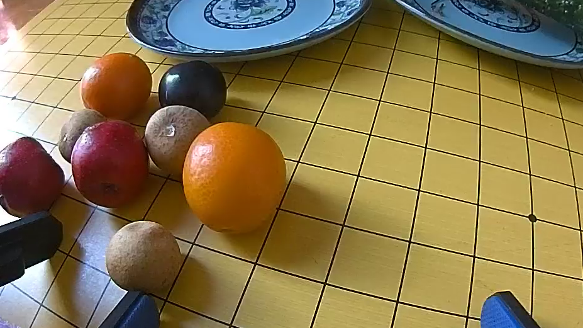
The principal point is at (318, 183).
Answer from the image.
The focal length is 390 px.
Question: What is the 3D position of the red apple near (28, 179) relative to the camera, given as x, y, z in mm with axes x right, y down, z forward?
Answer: (-111, -1, 116)

